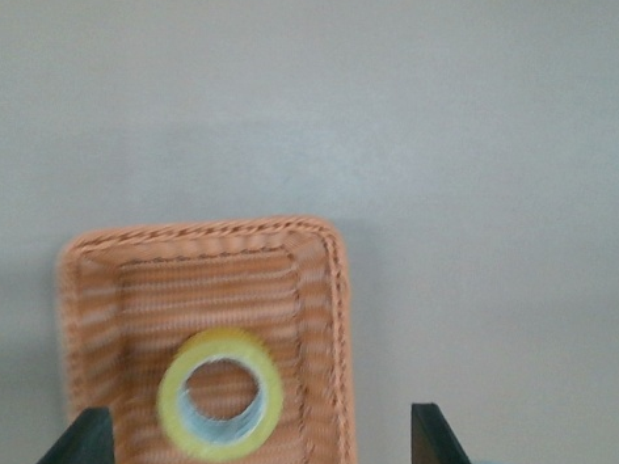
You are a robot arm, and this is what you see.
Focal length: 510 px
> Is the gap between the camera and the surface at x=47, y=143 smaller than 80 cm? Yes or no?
Yes.
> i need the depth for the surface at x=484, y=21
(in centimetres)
52.1 cm.
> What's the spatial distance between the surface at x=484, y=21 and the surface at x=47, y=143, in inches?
17.5 in.
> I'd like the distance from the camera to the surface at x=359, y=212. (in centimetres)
50.9 cm.
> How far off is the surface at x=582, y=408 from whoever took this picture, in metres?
0.560 m.
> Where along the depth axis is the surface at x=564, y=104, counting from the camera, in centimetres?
54.0 cm.
